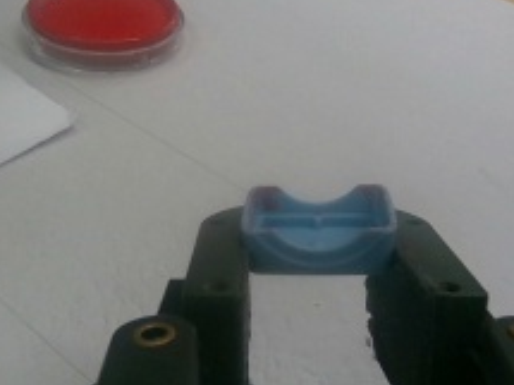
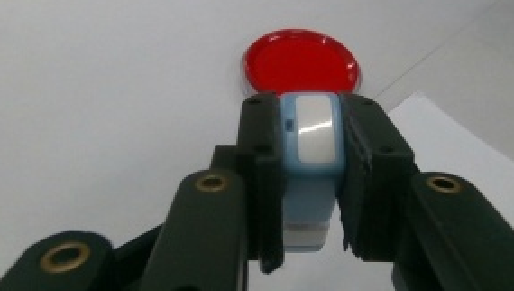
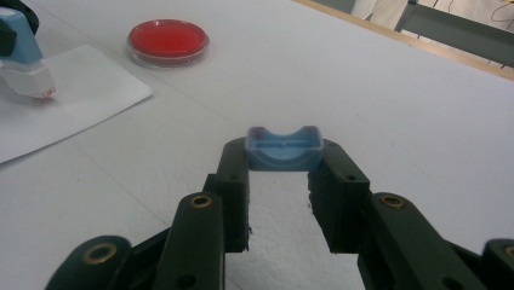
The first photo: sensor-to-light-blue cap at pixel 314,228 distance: 79 mm
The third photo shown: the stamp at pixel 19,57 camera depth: 167 mm
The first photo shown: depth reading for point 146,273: 173 mm
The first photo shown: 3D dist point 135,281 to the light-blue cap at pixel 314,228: 107 mm
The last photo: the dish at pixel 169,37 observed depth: 268 mm
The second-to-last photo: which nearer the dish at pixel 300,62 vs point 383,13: the dish at pixel 300,62
